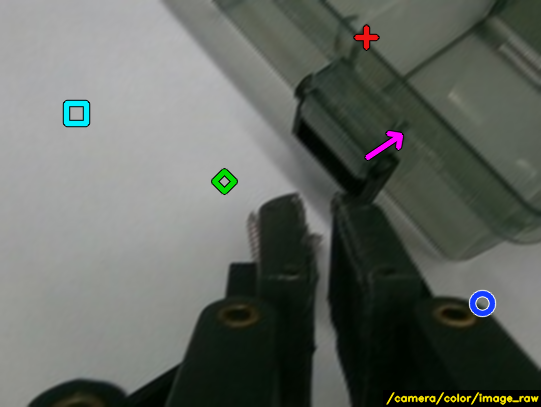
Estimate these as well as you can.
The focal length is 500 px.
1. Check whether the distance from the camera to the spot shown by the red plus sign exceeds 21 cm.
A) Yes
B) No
B
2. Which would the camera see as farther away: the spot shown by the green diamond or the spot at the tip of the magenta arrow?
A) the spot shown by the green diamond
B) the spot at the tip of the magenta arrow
A
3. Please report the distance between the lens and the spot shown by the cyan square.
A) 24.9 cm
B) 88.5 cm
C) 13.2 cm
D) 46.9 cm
C
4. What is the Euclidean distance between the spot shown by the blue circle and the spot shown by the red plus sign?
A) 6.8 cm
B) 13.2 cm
A
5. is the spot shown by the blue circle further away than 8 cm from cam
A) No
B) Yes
B
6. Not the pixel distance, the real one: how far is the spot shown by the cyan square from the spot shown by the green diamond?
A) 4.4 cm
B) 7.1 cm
A
